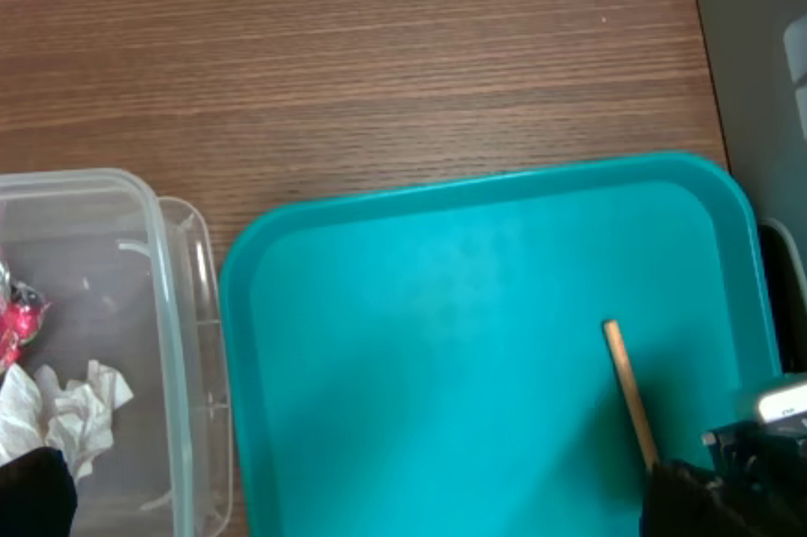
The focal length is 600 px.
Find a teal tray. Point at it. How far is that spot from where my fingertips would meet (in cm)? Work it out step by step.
Where the fingertips would meet: pixel (353, 481), depth ≈ 9.5 cm
Teal tray: pixel (442, 454), depth ≈ 33.8 cm
Forward = object depth - fingertip depth = 33.8 - 9.5 = 24.3 cm
Right of the fingertips ≈ 4.7 cm
Down from the fingertips ≈ 7.1 cm
Distance = √(forward² + right² + down²) = √(24.3² + 4.7² + 7.1²) = 25.7 cm
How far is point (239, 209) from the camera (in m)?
0.343
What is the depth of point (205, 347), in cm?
33.3
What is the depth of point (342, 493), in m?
0.335
